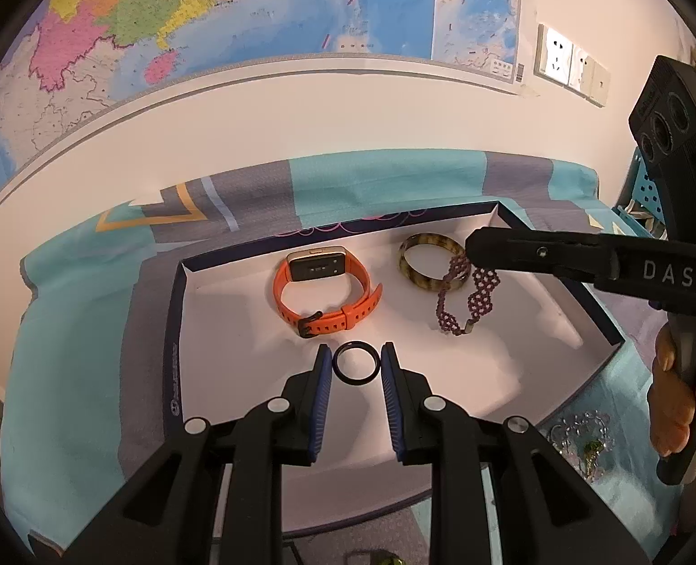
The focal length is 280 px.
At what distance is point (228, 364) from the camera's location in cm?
15.8

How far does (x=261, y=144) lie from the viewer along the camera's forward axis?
0.820 ft

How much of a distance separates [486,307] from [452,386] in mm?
52

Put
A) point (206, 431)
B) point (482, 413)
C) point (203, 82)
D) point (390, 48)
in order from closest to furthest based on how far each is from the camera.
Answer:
point (206, 431) < point (482, 413) < point (203, 82) < point (390, 48)

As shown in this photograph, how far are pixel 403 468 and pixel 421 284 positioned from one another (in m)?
0.129

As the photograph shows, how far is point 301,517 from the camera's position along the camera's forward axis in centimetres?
10.0

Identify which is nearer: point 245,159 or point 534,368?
point 534,368

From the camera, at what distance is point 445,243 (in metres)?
0.233

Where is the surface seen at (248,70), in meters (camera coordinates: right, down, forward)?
(-0.094, -0.198, 0.190)

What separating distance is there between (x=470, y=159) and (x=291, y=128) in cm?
22.5

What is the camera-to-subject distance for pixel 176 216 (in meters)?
0.251

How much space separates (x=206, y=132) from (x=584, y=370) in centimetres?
39.7

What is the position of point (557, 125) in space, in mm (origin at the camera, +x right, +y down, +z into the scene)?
(350, -264, 308)

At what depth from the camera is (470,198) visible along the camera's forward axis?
321 mm

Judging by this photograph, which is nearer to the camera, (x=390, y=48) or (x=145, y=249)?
(x=390, y=48)

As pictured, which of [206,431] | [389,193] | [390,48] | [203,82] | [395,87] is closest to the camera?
[206,431]

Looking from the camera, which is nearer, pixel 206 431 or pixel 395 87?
pixel 206 431

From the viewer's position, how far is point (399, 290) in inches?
7.93

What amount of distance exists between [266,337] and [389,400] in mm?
108

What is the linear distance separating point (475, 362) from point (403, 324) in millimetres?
55

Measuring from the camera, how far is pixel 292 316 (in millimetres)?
167

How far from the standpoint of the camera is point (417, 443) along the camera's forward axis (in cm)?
6.6

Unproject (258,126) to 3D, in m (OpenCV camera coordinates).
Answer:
(-0.090, -0.155, 0.235)
